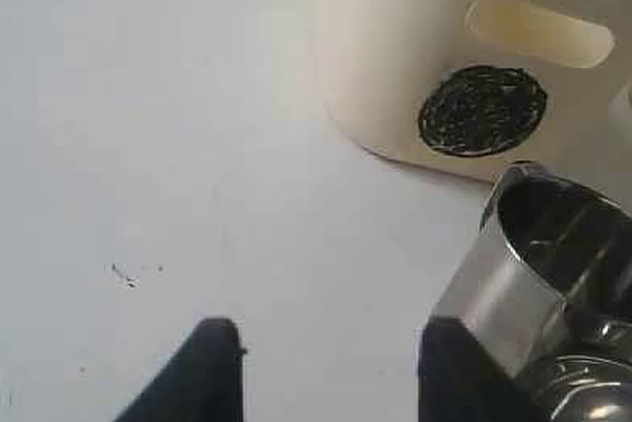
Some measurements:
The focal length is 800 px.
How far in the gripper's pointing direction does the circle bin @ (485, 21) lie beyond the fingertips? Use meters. Still 0.308 meters.
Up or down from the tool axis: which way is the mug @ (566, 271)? It's down in the gripper's frame.
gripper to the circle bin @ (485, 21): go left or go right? The answer is right.
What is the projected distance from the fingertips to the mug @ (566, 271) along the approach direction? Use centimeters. 21.9 centimeters or so.
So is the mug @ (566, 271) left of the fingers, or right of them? Right, that's it.
